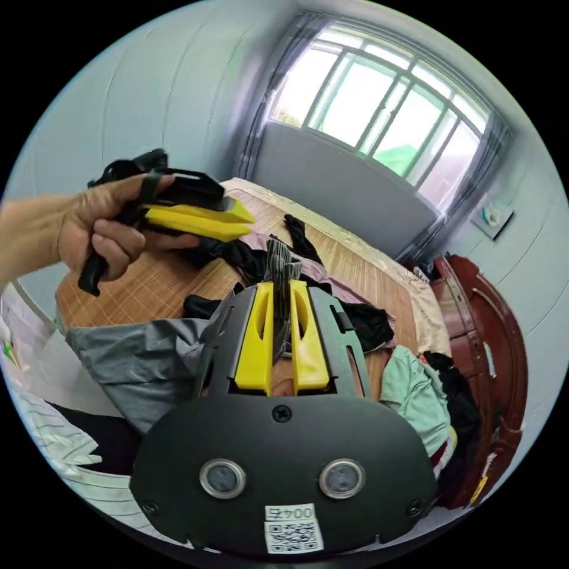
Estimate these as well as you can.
- the surface at (314, 144)–the surface at (368, 275) distance: 1.86 meters
- point-to-point distance the surface at (261, 168)–the surface at (415, 221): 2.39 meters
- measured distance the surface at (389, 297) to the surface at (329, 180): 1.72 meters
- the surface at (314, 144) depth estimate: 1.67 meters
